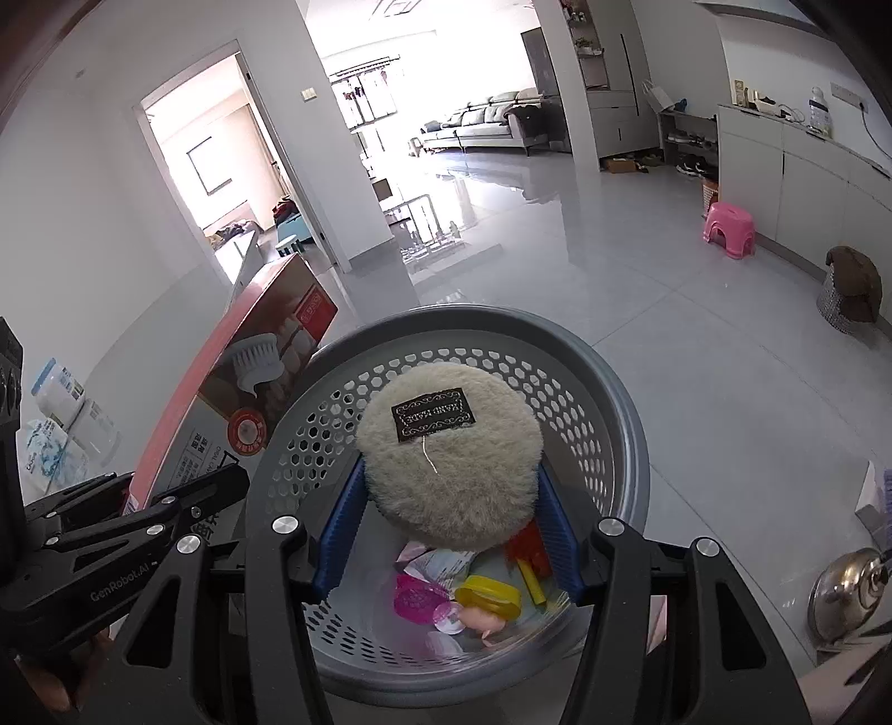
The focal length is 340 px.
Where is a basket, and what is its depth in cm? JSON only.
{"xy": [450, 675], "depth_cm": 9.5}
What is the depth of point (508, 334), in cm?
23.9
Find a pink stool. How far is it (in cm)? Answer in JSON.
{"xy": [720, 214], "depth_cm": 123.2}
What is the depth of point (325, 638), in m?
0.15
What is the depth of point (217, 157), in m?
3.75
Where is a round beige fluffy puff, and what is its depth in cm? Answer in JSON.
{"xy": [478, 499], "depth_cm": 9.6}
